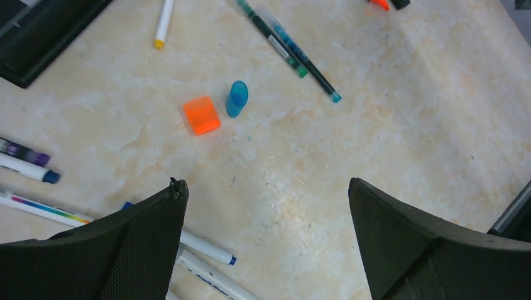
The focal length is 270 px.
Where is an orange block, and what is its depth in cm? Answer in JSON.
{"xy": [200, 110], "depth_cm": 24.9}
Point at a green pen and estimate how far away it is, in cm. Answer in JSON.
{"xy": [282, 50], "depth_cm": 30.1}
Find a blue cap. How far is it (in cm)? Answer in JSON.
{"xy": [50, 178], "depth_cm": 20.6}
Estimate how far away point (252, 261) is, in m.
0.248
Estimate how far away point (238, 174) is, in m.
0.262
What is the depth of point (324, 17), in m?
0.342
